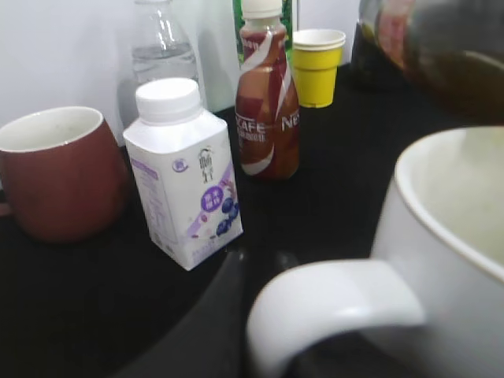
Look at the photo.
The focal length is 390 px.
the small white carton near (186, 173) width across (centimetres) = 6.7
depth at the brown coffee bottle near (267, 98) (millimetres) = 318
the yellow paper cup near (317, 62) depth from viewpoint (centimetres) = 47.2
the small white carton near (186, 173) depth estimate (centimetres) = 23.7
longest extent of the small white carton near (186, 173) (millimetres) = 125
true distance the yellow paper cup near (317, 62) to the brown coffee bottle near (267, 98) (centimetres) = 18.4
